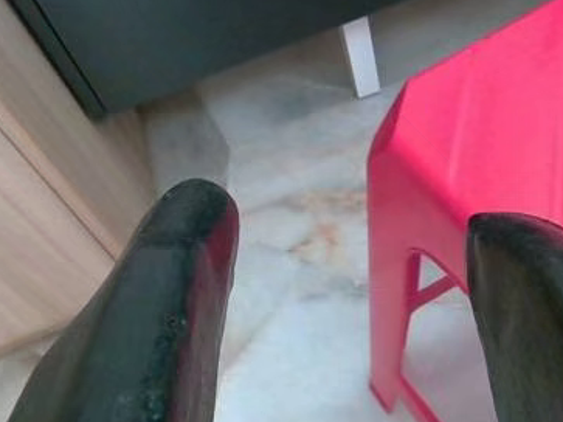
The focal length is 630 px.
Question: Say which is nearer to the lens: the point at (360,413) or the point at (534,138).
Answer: point at (534,138)

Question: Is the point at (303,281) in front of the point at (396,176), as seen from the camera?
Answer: No.

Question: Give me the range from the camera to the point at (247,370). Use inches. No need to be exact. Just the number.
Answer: 30

